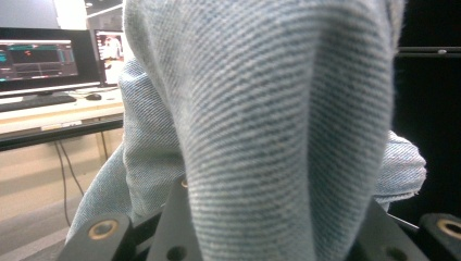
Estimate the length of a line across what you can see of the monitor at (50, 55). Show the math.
Physical size ≈ 32.9 cm
Endpoints: (50, 29), (50, 90)
Size in the image = 90 - 29 = 61 px
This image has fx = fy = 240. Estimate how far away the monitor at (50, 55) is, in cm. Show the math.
Depth = focal length · physical size / size in the image = 240 · 32.9 / 61 = 129.4 cm
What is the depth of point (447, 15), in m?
0.677
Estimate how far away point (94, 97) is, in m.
1.384
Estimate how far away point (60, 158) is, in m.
1.226
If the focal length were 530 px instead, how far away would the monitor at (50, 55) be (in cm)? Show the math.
Depth = focal length · physical size / size in the image = 530 · 32.9 / 61 = 285.9 cm
